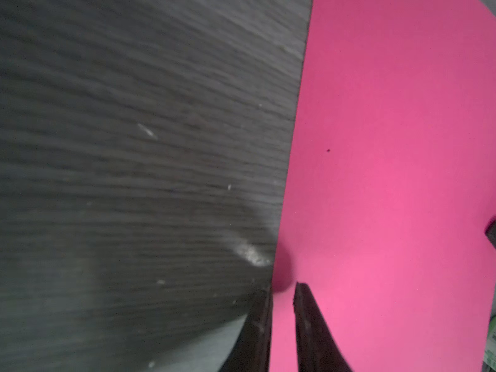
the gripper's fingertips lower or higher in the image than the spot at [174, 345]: higher
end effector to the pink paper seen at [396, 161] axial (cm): 3.7
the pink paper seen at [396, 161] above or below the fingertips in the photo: above
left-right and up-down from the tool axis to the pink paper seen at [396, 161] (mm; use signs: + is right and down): (+60, -48)
